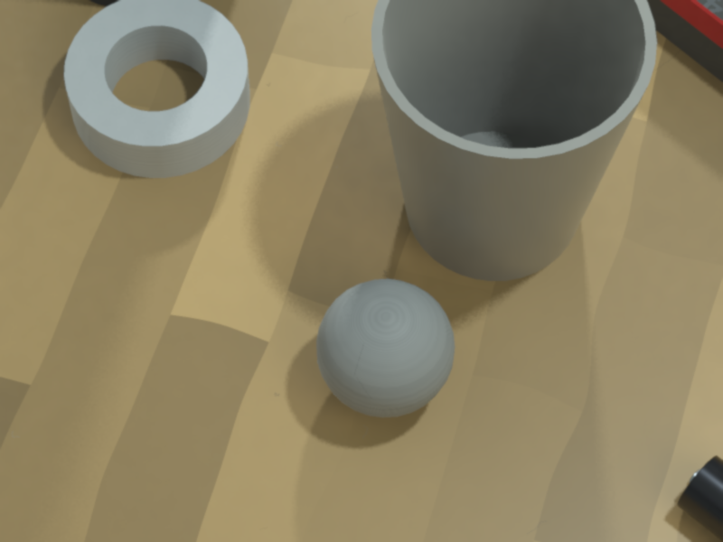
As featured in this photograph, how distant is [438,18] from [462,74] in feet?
0.100

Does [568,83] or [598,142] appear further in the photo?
[568,83]

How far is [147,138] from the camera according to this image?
0.613 metres

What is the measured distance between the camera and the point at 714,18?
2.049ft

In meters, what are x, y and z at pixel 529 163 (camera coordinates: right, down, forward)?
(0.044, -0.028, 0.529)

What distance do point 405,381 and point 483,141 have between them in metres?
0.102

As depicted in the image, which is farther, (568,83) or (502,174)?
(568,83)

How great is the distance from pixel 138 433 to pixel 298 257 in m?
0.074

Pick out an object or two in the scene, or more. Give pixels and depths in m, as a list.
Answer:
- ball (385, 348): 0.559 m

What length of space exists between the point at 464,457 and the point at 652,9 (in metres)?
0.164

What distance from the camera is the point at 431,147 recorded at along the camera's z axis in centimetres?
53.8

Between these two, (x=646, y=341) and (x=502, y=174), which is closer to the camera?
(x=502, y=174)

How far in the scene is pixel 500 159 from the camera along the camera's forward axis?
52.7cm

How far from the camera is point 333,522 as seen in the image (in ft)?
1.887

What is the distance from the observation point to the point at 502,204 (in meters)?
0.555

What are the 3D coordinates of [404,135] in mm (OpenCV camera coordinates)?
(12, -37, 548)

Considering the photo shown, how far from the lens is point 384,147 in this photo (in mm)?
634

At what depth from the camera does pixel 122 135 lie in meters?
0.613
